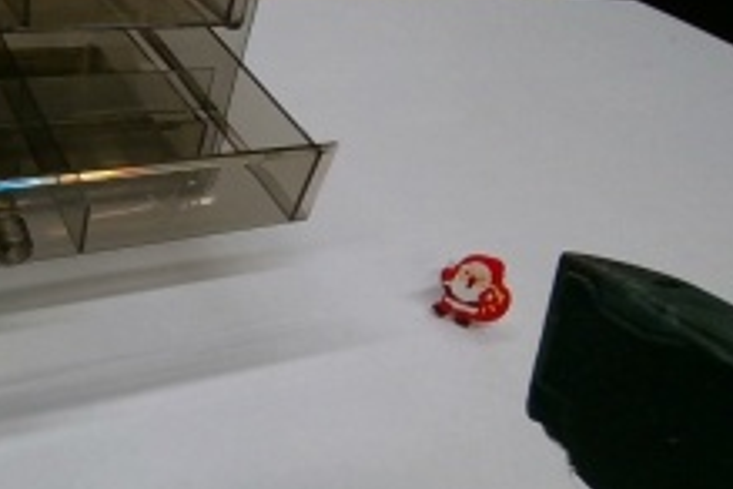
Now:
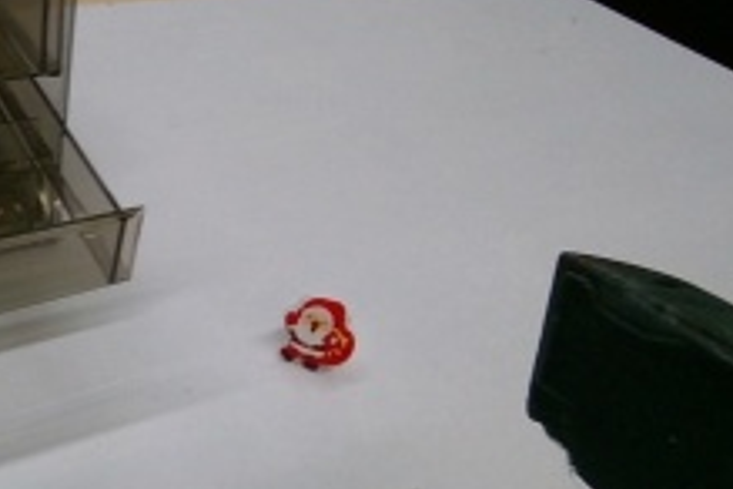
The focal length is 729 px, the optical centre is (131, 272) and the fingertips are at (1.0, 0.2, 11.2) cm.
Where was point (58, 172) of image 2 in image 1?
[224, 118]
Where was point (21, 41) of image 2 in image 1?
out of view
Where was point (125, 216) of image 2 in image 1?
[320, 149]
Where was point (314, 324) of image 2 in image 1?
[471, 280]
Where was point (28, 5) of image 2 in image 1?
out of view
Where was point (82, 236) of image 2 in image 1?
[263, 171]
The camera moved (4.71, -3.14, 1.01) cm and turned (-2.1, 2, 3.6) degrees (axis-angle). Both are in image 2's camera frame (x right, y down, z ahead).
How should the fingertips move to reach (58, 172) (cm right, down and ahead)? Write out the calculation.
In image 1: (224, 118)
Lens distortion: small
With the camera's turn undone = (224, 118) rotated by (2.1, -2, -3.6) degrees = (188, 86)
Parallax in x = 188 - 58 = 130 px
Pixels from centre = 188 - 131 = 57 px
Depth = (focal length × move right - pixels from centre × move ahead) / parallax = (729 × 4.71 - 57 × 1.01) / 130 = (3433.59 - 57.57) / 130 = 3376.02 / 130 = 26.0 cm
Right of the camera = (x - centre x) × depth / focal length = (58 - 131) × 26.0 / 729 = -2.6 cm
Down from the camera = (y - centre y) × depth / focal length = (172 - 272) × 26.0 / 729 = -3.6 cm
From the fingertips = (right, down, depth) - fingertips = (-2.6, -3.6, 26.0) - (1.0, 0.2, 11.2) = (-3.6, -3.8, 14.8) cm
Would the fingertips close on that exact spot? no
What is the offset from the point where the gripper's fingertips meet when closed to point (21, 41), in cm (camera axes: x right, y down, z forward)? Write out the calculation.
In image 1: out of view, so can't triangulate
Estimated depth ≈ 22.8 cm
Right of the camera = (x - centre x) × depth / focal length = (21 - 131) × 22.8 / 729 = -3.4 cm
Down from the camera = (y - centre y) × depth / focal length = (41 - 272) × 22.8 / 729 = -7.2 cm
From the fingertips = (right, down, depth) - fingertips = (-3.4, -7.2, 22.8) - (1.0, 0.2, 11.2) = (-4.4, -7.4, 11.6) cm
Would the fingertips close on that exact spot? no
